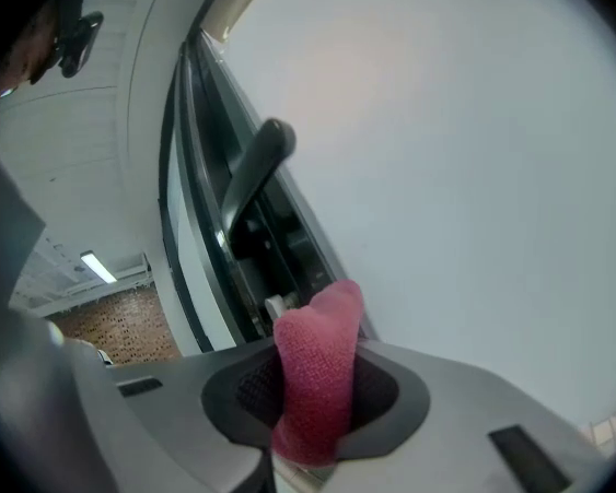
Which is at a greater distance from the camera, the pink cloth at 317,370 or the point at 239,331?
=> The point at 239,331 is further away.
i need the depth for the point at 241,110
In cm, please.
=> About 17.2 centimetres.
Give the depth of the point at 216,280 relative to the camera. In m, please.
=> About 0.193 metres from the camera.
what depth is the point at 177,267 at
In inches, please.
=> The depth is 53.3 inches.
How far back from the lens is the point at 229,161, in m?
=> 0.205 metres from the camera.
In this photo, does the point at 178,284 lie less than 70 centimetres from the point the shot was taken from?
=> No.
